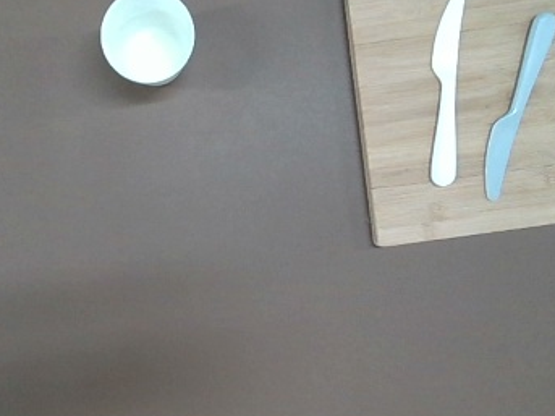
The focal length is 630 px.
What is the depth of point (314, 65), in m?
0.583
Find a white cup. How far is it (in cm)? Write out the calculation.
Position in the image: (146, 26)
Edges: (105, 14), (189, 56)
Size in the image = √((189 - 105)² + (56 - 14)²) = 94 px
Actual size ≈ 8.2 cm
Depth = focal length × actual size / size in the image = 630 × 8.2 / 94 = 55.0 cm
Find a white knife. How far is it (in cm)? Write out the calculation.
Position in the image: (449, 34)
Edges: (441, 185), (449, 1)
Size in the image = √((449 - 441)² + (185 - 1)²) = 184 px
Actual size ≈ 16.6 cm
Depth = focal length × actual size / size in the image = 630 × 16.6 / 184 = 56.8 cm
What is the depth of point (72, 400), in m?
0.613
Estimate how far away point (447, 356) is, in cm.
59.9
